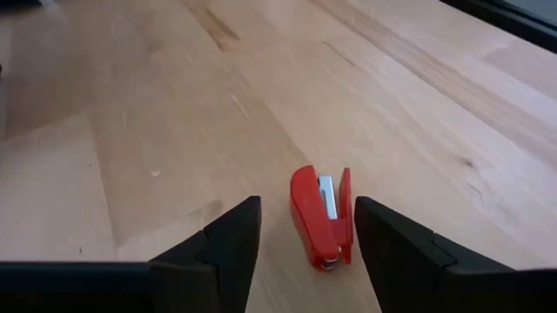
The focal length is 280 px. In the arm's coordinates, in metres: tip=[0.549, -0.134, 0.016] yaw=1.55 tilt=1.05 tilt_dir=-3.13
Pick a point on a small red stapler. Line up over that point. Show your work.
Small red stapler: pixel (321, 218)
Spot straight below the gripper: (307, 210)
Error right in the image ≈ 0.005 m
Error up in the image ≈ -0.004 m
Image right, in the arm's axes = (cos(yaw), sin(yaw)) = (cos(1.55), sin(1.55)) = (0.021, 1.000)
Image up, in the arm's axes = (-sin(yaw), cos(yaw)) = (-1.000, 0.021)
Move = error right · image right + error up · image up = 0.005 · (0.021, 1.000) + (-0.004) · (-1.000, 0.021) = (0.004, 0.005) m
New position = tip + move = (0.549, -0.134) + (0.004, 0.005) = (0.553, -0.129) m
Length of the move = √(0.004² + 0.005²) = 0.006 m
Already lined up (within 0.02 m)? 0.006 < 0.02, so yes
